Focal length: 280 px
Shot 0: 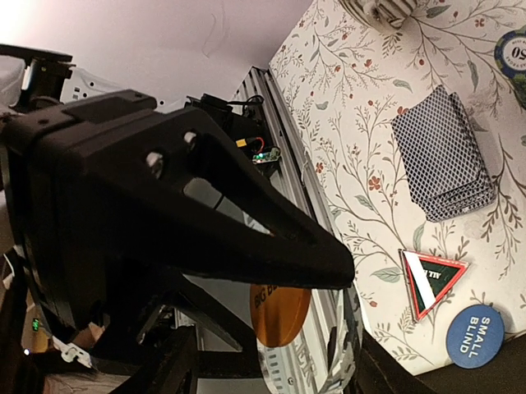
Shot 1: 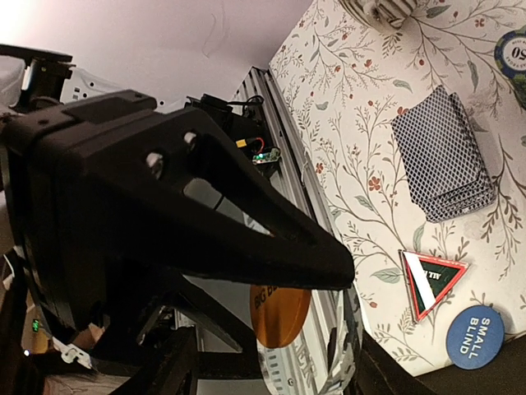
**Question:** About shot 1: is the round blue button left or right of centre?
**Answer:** right

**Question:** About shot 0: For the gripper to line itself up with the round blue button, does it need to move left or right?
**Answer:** right

